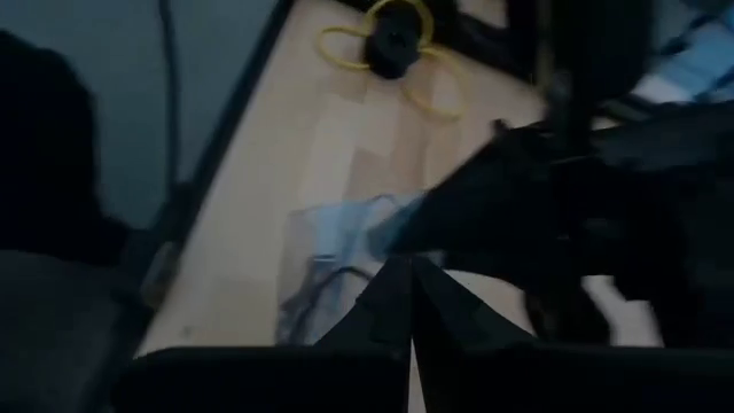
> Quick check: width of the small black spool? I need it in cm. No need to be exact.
6
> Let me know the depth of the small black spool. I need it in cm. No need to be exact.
44
